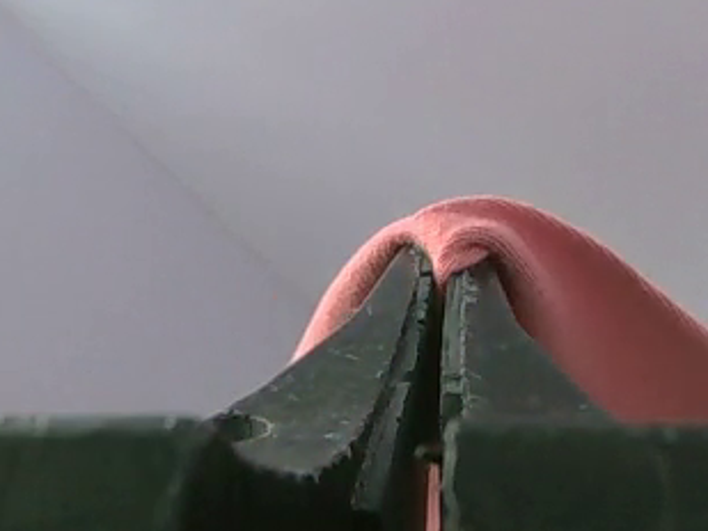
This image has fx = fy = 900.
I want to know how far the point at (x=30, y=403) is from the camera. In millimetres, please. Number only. 977
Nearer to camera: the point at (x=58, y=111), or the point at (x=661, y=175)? point at (x=661, y=175)
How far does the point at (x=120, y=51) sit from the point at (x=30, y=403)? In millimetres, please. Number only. 375
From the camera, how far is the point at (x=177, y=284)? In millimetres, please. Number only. 1118
